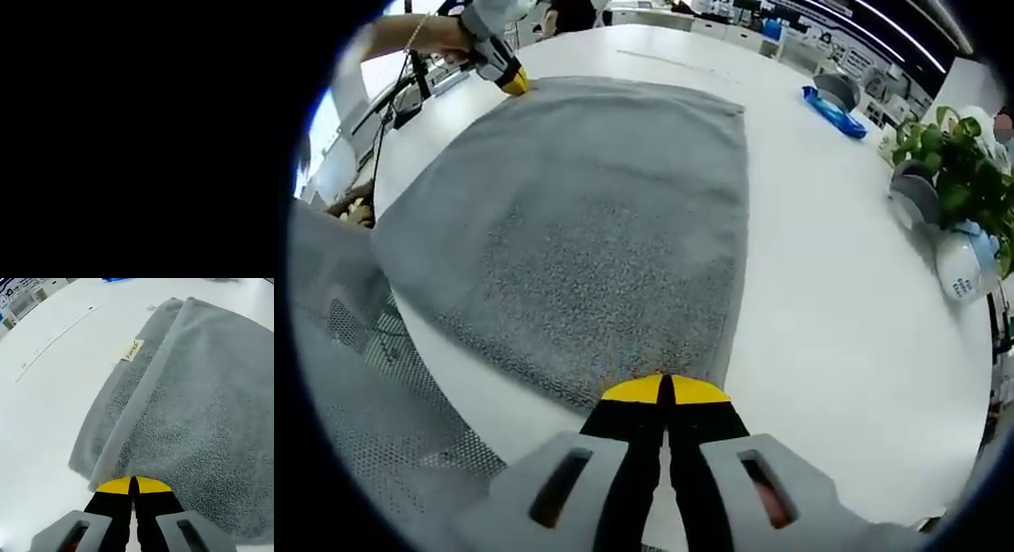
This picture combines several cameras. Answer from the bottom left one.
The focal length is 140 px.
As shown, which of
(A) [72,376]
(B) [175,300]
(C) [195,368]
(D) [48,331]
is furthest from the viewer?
(D) [48,331]

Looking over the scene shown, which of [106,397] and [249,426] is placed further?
[106,397]

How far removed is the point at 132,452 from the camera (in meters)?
0.12

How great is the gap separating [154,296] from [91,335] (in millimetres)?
171

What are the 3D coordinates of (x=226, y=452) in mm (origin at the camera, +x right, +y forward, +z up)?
(80, 106, -34)

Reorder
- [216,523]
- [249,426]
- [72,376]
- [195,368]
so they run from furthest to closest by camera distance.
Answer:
1. [72,376]
2. [195,368]
3. [249,426]
4. [216,523]

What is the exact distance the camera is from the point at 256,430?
0.10 meters

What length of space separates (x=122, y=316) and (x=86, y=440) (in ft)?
0.72

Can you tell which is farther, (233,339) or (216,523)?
(233,339)

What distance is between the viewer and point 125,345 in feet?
0.60

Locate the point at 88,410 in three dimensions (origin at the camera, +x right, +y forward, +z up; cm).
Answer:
(-5.5, 15.7, 0.6)

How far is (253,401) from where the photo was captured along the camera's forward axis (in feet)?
0.38

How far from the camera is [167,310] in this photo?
193mm

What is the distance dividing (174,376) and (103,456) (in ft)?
0.35

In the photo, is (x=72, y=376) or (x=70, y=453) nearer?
(x=70, y=453)

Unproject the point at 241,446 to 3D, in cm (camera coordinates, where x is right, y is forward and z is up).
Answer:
(9.7, 10.5, -3.0)

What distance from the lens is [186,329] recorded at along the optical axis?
0.17 m

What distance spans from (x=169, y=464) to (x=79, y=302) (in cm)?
44.9

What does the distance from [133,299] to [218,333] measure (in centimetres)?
20.1

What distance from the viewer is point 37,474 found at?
0.463ft

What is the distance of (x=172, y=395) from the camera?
0.14 metres

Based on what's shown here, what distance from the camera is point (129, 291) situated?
0.863 feet

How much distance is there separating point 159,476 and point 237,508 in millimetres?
84
